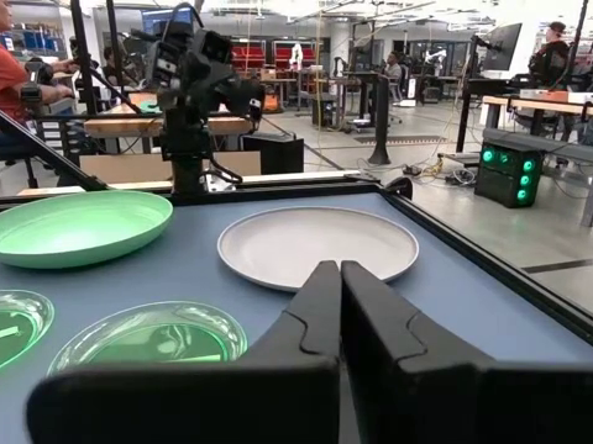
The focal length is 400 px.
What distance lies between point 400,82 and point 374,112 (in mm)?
870

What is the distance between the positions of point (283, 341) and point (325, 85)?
17.233 feet

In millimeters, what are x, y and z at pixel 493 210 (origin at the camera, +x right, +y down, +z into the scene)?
(1694, -102, 3438)

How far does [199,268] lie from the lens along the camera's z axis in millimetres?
493

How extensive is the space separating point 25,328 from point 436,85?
17.891 feet

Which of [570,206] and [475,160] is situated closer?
[570,206]

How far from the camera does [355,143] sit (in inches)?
184.29

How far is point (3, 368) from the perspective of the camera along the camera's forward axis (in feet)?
1.078

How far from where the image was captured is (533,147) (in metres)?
3.364

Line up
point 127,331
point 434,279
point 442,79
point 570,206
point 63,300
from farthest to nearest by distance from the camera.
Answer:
point 442,79, point 570,206, point 434,279, point 63,300, point 127,331

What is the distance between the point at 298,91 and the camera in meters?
4.864

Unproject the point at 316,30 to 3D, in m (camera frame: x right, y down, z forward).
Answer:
(0.242, -2.264, 4.723)

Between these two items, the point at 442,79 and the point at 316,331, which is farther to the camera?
the point at 442,79

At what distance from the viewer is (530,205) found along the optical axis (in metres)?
3.534

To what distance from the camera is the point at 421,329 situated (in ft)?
0.226

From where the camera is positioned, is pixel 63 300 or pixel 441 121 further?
pixel 441 121

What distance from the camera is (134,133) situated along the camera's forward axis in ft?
6.369

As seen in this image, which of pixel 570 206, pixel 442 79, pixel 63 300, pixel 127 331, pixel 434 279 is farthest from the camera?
pixel 442 79

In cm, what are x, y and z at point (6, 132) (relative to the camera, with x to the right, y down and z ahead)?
(-46.8, -14.5, 64.7)

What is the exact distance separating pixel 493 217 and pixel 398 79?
2.488m

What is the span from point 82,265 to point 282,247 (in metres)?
0.253

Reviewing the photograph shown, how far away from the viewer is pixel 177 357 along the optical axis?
34.1cm

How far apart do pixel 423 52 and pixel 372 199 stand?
15.930ft
